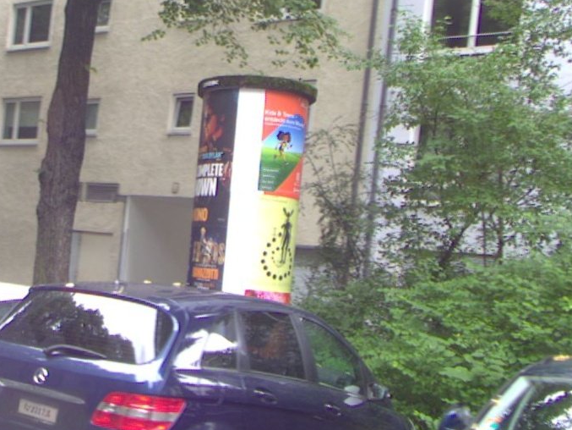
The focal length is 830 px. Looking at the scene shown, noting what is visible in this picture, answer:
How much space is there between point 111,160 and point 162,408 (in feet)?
60.4

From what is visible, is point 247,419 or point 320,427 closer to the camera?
point 247,419

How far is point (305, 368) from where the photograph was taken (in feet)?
18.6

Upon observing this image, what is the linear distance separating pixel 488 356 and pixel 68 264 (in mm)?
6142

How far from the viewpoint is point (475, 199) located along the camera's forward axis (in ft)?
32.6

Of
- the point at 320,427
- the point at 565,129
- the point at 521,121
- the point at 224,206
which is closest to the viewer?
the point at 320,427

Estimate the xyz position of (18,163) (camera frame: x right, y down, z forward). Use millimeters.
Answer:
(-7809, -1507, 23695)

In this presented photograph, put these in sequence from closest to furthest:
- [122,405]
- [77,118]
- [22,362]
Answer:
[122,405], [22,362], [77,118]

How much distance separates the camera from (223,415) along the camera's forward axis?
4.59 meters

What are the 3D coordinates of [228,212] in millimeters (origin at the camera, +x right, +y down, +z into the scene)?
(-719, -38, 10414)

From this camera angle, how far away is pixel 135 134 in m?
21.8

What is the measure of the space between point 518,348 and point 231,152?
153 inches

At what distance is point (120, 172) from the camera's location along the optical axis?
21.9 m

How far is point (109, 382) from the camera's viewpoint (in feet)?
14.3

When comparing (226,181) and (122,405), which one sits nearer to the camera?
(122,405)

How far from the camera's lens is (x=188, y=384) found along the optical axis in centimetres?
447

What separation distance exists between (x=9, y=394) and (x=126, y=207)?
56.5ft

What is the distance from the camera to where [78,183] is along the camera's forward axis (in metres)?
12.0

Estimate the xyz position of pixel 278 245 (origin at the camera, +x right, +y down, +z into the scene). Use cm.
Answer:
(-11, 36, 1051)

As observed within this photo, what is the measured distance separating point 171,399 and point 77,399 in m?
0.63

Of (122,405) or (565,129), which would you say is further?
(565,129)

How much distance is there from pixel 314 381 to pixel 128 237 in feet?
54.4

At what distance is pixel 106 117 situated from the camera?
22.3m
